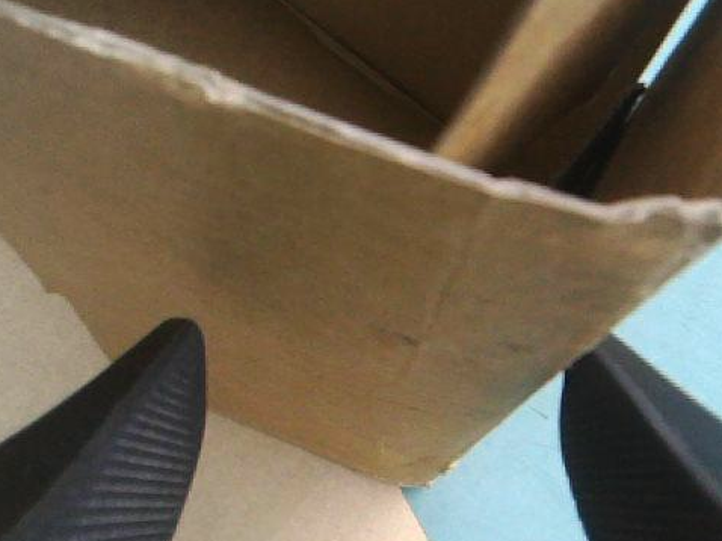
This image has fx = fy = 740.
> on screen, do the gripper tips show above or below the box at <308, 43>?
In the picture, the gripper tips are below the box at <308, 43>.
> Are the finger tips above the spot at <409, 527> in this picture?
Yes.
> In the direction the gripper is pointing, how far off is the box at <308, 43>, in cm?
For the fingertips to be even with the box at <308, 43>, the arm must advance 18.9 cm.
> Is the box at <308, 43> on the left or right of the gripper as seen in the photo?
Relative to the end effector, the box at <308, 43> falls on the left.
